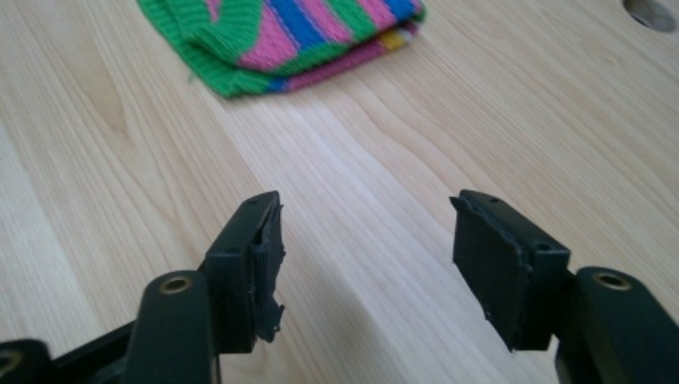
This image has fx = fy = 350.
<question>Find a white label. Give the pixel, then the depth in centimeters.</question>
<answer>I don't see the white label anywhere in the frame.</answer>
<question>Distance of the cloth @ (297,37) from the lens? Reply in plain English.</question>
<answer>Maybe 18.1 centimetres.</answer>
